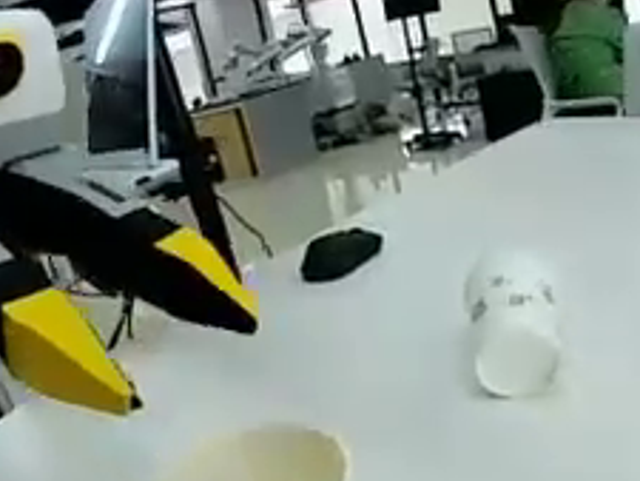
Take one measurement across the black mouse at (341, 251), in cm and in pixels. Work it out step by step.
Physical size ≈ 9.6 cm
Edge pixels: (300, 272), (376, 234)
Apparent size = √((376 − 300)² + (272 − 234)²) = 85 px
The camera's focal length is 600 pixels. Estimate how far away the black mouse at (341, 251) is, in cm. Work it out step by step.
Depth = focal length × physical size ÷ apparent size = 600 × 9.6 ÷ 85 = 67.8 cm
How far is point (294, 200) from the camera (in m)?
3.985
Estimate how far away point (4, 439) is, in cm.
46.8
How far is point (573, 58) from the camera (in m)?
2.084
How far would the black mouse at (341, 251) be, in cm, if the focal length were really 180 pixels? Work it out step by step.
Depth = focal length × physical size ÷ apparent size = 180 × 9.6 ÷ 85 = 20.3 cm
